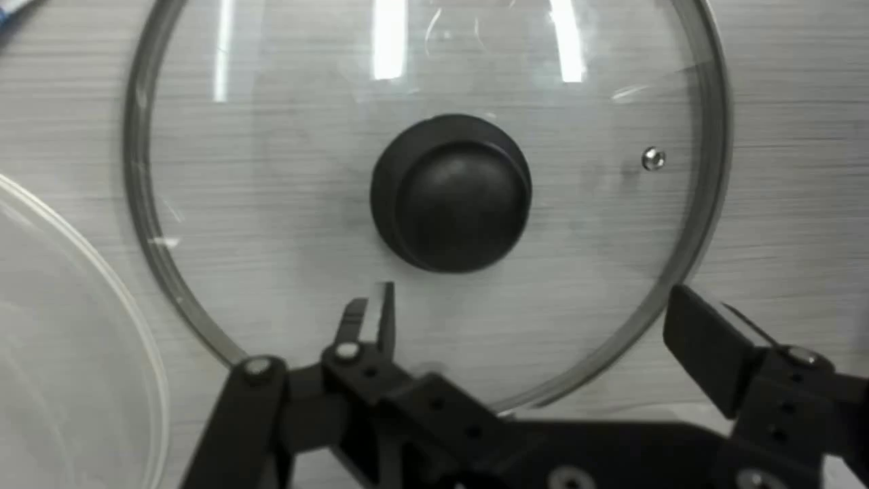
How much jaw opening does the domed black knob require (inches)? Reply in plain English.
Answer: Somewhere near 2.1 in.
camera to the domed black knob distance pls
(in inches) Reply in plain English.
Answer: I'd estimate 6.1 in.
